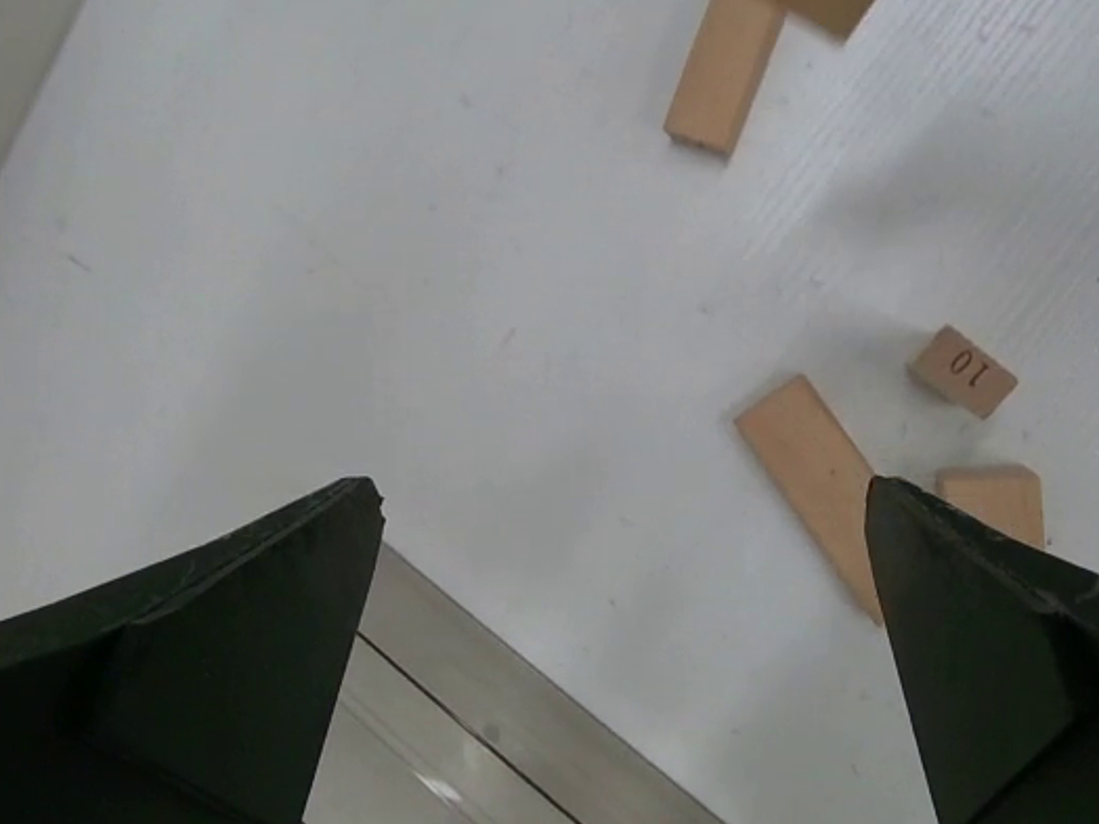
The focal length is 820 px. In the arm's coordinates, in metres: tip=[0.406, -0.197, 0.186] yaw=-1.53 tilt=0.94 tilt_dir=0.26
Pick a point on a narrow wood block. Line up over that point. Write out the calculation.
Narrow wood block: pixel (793, 435)
Where the gripper would land: (754, 456)
Error right in the picture ≈ 0.014 m
Error up in the picture ≈ 0.008 m
Picture right, in the arm's axes = (cos(yaw), sin(yaw)) = (cos(-1.53), sin(-1.53)) = (0.041, -0.999)
Picture up, in the arm's axes = (-sin(yaw), cos(yaw)) = (0.999, 0.041)
Move = error right × picture right + error up × picture up = 0.014 × (0.041, -0.999) + 0.008 × (0.999, 0.041) = (0.009, -0.014) m
Goal = tip + move = (0.406, -0.197) + (0.009, -0.014) = (0.415, -0.211) m
Distance to move = √(0.009² + (-0.014)²) = 0.017 m
Lined up before moving (within 0.02 m)? 0.017 < 0.02, so yes
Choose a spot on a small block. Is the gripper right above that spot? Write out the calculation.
Small block: pixel (951, 363)
Where the gripper would land: (754, 456)
Error right in the picture ≈ 0.064 m
Error up in the picture ≈ 0.028 m
Picture right, in the arm's axes = (cos(yaw), sin(yaw)) = (cos(-1.53), sin(-1.53)) = (0.041, -0.999)
Picture up, in the arm's axes = (-sin(yaw), cos(yaw)) = (0.999, 0.041)
Move = error right × picture right + error up × picture up = 0.064 × (0.041, -0.999) + 0.028 × (0.999, 0.041) = (0.031, -0.063) m
Goal = tip + move = (0.406, -0.197) + (0.031, -0.063) = (0.437, -0.260) m
Distance to move = √(0.031² + (-0.063)²) = 0.070 m
Lined up (within 0.02 m)? 0.070 ≥ 0.02, so no
